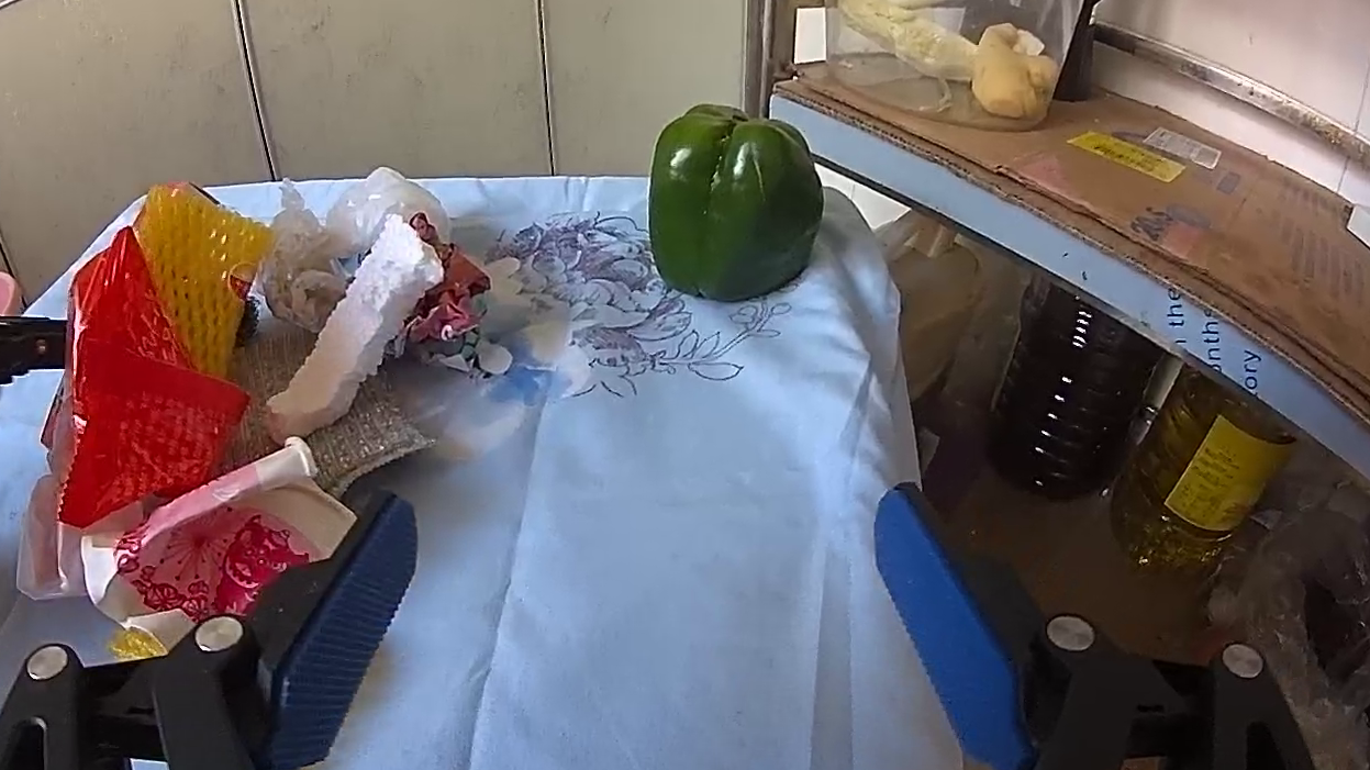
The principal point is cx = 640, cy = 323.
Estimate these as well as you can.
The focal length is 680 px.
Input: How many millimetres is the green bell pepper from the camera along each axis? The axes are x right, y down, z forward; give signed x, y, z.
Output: (38, -46, 281)
